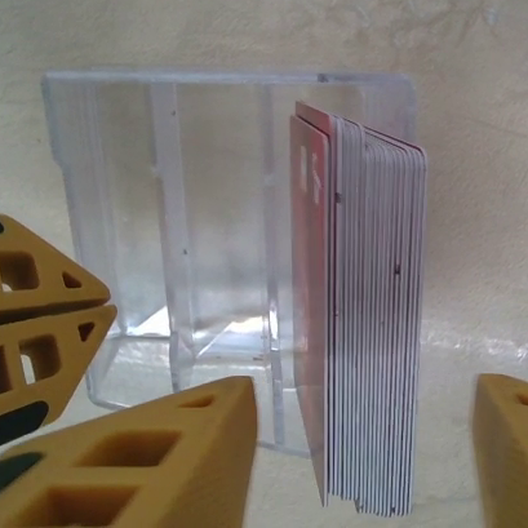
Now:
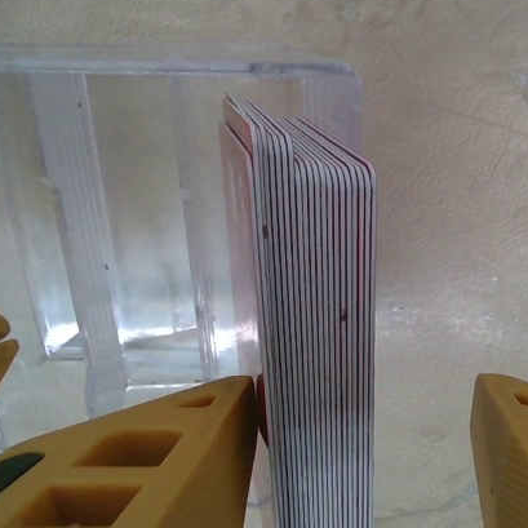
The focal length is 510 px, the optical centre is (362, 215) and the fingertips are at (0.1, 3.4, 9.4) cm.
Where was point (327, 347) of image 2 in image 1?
[382, 297]
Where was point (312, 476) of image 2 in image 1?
[363, 409]
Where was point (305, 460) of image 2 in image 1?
[358, 395]
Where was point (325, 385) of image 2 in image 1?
[380, 329]
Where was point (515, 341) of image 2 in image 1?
out of view
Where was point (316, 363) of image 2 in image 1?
[373, 310]
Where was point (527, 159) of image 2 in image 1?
out of view
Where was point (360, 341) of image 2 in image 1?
[410, 292]
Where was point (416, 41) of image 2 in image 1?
[456, 64]
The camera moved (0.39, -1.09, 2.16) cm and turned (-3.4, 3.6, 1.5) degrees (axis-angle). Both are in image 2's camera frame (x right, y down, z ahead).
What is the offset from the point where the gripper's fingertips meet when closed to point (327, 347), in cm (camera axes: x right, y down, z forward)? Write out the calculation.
In image 1: (382, 297)
Lens distortion: small
With the camera's turn undone = (382, 297) rotated by (3.4, -3.6, -1.5) degrees = (352, 266)
Disparity in y = 266 − 347 = -81 px
Pixels from centre = 266 − 215 = 51 px
Depth = (focal length × move down − pixels from centre × move ahead) / disparity = (510 × (-1.09) − 51 × 2.16) / (-81) = (-555.9 − 110.16) / (-81) = -666.06 / (-81) = 8.2 cm
Right of the camera = (x − centre x) × depth / focal length = (327 − 362) × 8.2 / 510 = -0.6 cm
Down from the camera = (y − centre y) × depth / focal length = (347 − 215) × 8.2 / 510 = 2.1 cm
From the fingertips = (right, down, depth) − fingertips = (-0.6, 2.1, 8.2) − (0.1, 3.4, 9.4) = (-0.7, -1.3, -1.2) cm
Would closing now pinch that exact spot? maybe
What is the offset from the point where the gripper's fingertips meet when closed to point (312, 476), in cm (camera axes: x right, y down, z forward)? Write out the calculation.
In image 1: (363, 409)
Lens distortion: small
With the camera's turn undone = (363, 409) rotated by (3.4, -3.6, -1.5) degrees = (336, 376)
Disparity in y = 376 − 476 = -100 px
Pixels from centre = 376 − 215 = 161 px
Depth = (focal length × move down − pixels from centre × move ahead) / disparity = (510 × (-1.09) − 161 × 2.16) / (-100) = (-555.9 − 347.76) / (-100) = -903.66 / (-100) = 9.0 cm
Right of the camera = (x − centre x) × depth / focal length = (312 − 362) × 9.0 / 510 = -0.9 cm
Down from the camera = (y − centre y) × depth / focal length = (476 − 215) × 9.0 / 510 = 4.6 cm
From the fingertips = (right, down, depth) − fingertips = (-0.9, 4.6, 9.0) − (0.1, 3.4, 9.4) = (-1.0, 1.2, -0.4) cm
Would closing now pinch that exact spot? yes
